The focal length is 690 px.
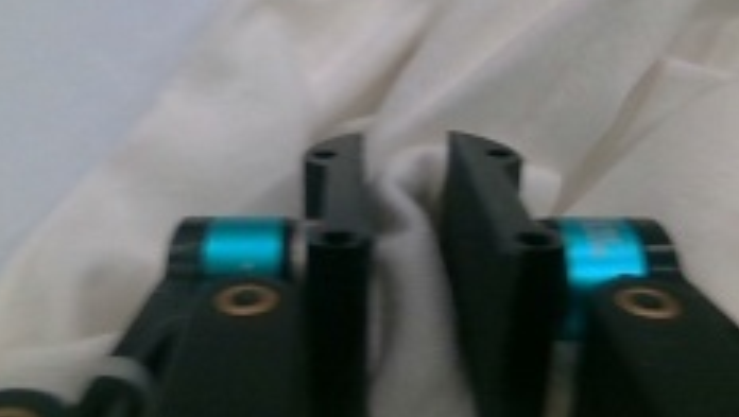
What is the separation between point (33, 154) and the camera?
131 millimetres

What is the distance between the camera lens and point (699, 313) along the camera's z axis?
7.2 cm

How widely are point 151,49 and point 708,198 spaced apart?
0.113 m

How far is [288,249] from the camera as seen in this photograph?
3.38 inches

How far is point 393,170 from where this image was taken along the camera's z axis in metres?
0.122

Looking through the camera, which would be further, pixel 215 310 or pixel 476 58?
pixel 476 58

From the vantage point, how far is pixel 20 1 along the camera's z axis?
0.145 metres

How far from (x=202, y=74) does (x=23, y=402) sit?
0.268 feet

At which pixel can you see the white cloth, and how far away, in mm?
(625, 14), 152 mm

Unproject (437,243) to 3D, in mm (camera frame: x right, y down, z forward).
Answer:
(11, 6, 116)

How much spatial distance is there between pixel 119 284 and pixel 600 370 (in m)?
0.069

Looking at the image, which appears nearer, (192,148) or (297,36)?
(192,148)

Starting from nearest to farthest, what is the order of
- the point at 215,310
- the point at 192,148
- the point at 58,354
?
the point at 215,310
the point at 58,354
the point at 192,148

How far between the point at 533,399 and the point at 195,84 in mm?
83

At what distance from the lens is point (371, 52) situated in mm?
140

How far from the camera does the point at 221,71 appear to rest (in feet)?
0.428

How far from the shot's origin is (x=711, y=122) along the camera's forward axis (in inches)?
5.36

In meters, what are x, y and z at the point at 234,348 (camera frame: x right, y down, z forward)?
(-0.013, 0.013, 0.065)
